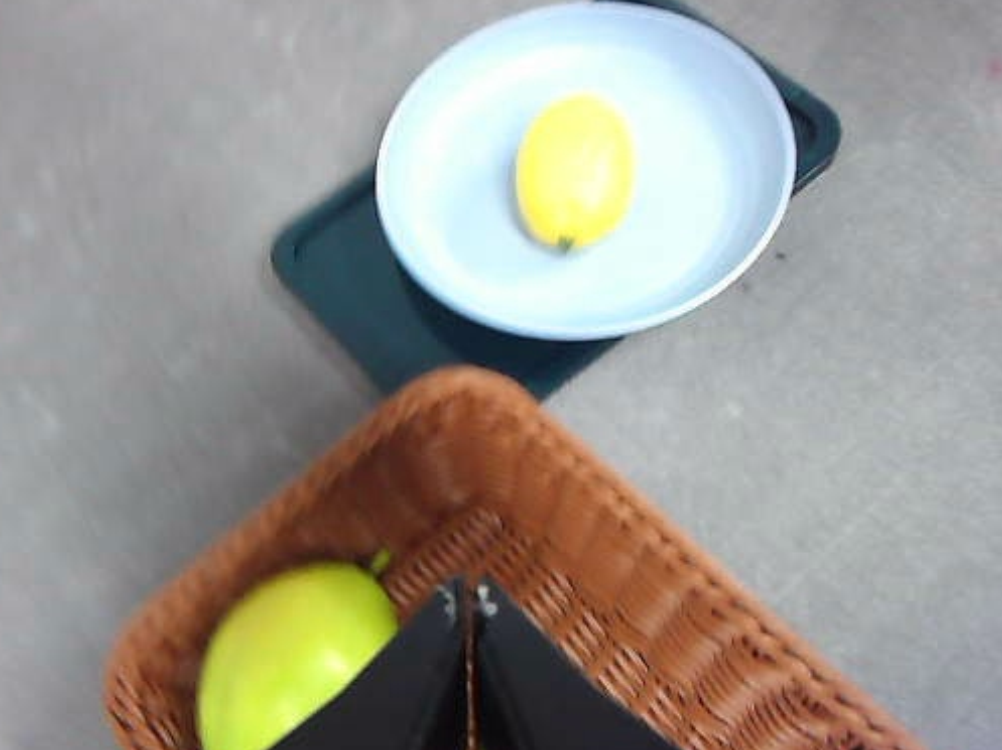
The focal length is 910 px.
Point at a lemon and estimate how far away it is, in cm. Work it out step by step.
Location: (577, 150)
Endpoints: (575, 95), (575, 246)
Size in the image = 246 − 95 = 151 px
Actual size ≈ 7.2 cm
Depth = focal length × actual size / size in the image = 910 × 7.2 / 151 = 43.4 cm
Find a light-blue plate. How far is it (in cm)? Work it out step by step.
Location: (702, 109)
Endpoints: (381, 150), (788, 191)
Size in the image = √((788 − 381)² + (191 − 150)²) = 409 px
Actual size ≈ 20.1 cm
Depth = focal length × actual size / size in the image = 910 × 20.1 / 409 = 44.7 cm
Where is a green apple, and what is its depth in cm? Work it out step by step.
Location: (303, 634)
Endpoints: (198, 718), (374, 579)
Size in the image = √((374 − 198)² + (718 − 579)²) = 224 px
Actual size ≈ 7.8 cm
Depth = focal length × actual size / size in the image = 910 × 7.8 / 224 = 31.7 cm
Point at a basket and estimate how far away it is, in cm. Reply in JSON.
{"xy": [460, 478], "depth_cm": 40.0}
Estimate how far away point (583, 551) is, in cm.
36.8
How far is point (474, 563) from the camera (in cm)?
39.2
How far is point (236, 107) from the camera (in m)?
0.53
